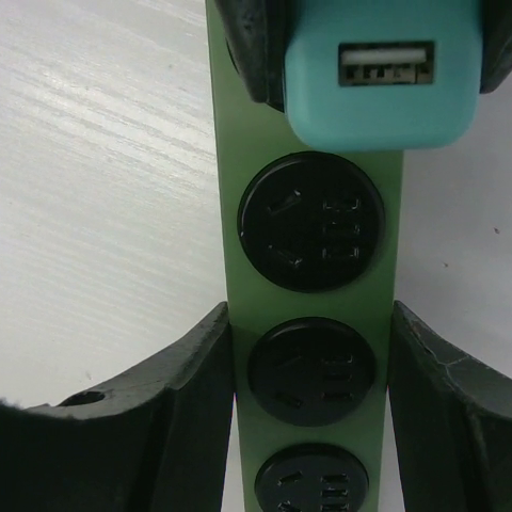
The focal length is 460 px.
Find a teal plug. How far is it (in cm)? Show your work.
Position in the image: (382, 95)
Edge pixels: (285, 76), (480, 76)
Size in the image = 480 − 285 = 195 px
Actual size ≈ 2.7 cm
Distance from the camera = focal length × actual size ÷ size in the image = 460 × 2.7 ÷ 195 = 6.4 cm
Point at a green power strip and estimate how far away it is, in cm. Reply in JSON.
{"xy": [225, 179], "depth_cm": 11.3}
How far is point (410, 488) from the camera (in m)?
0.104
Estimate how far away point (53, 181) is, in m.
0.153
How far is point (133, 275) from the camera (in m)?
0.164
